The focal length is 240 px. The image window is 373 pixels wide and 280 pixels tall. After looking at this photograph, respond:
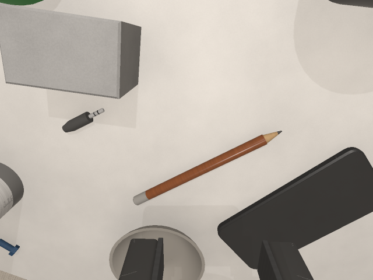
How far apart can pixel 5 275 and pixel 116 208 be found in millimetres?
1638

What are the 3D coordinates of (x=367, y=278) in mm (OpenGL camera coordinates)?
(203, -155, -264)

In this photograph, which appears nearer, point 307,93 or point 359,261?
point 307,93

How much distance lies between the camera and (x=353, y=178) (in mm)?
206

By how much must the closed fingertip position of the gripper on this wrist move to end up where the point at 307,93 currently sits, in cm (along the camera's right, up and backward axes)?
(8.5, 9.2, -7.4)

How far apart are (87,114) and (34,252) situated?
184 mm

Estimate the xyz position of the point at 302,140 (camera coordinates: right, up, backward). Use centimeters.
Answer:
(10.0, -0.1, -20.3)

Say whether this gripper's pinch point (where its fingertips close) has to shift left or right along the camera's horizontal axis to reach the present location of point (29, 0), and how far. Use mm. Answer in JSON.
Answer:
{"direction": "left", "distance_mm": 118}

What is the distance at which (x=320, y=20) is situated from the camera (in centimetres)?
16.7

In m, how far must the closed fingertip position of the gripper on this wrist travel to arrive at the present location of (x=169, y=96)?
0.122

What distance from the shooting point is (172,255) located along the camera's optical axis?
0.252 meters

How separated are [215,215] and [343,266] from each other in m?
0.158

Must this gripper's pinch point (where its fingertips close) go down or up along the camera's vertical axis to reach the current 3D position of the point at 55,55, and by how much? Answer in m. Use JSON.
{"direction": "up", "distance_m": 0.101}

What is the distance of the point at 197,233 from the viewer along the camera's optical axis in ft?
0.805

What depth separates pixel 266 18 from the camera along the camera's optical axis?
0.167 meters

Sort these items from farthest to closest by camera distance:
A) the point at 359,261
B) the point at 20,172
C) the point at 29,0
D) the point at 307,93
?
1. the point at 359,261
2. the point at 20,172
3. the point at 307,93
4. the point at 29,0

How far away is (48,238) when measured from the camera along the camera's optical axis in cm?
25.3

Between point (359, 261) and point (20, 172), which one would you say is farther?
point (359, 261)

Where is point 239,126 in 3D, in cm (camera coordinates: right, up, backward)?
(4.5, 1.2, -19.9)

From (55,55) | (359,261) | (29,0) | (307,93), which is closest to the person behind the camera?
(55,55)

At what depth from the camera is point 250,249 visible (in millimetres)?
241

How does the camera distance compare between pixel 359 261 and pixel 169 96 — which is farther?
pixel 359 261

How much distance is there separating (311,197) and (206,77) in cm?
14.5

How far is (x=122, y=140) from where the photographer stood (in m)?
0.206

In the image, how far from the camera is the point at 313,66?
0.179 m

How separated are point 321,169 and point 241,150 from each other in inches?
2.88

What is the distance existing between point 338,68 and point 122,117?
17.4 cm
